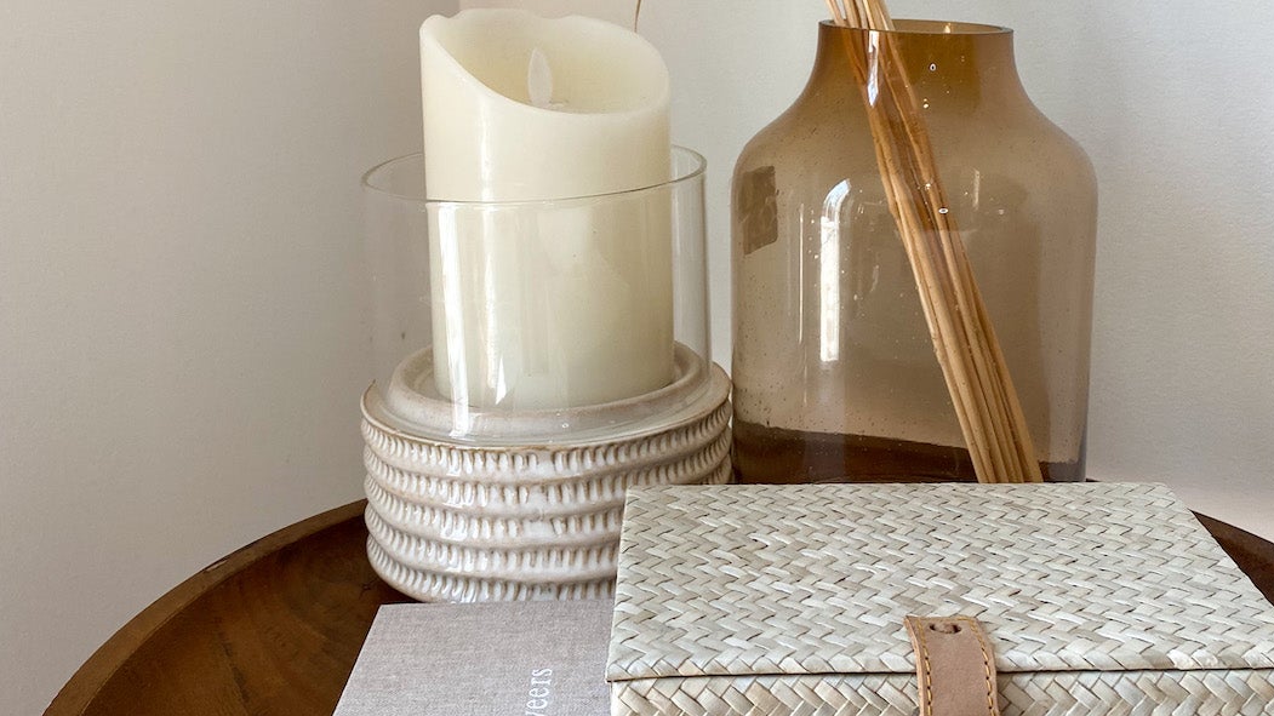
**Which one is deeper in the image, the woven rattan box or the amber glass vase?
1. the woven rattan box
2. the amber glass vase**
2

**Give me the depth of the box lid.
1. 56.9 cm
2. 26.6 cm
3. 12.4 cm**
1

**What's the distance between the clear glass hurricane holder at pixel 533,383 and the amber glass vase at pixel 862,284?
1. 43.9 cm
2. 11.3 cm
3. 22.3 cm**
2

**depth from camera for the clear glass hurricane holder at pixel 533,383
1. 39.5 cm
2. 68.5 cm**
2

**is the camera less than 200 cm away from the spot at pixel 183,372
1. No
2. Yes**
2

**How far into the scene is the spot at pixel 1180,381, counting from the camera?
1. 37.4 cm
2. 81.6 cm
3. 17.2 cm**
2

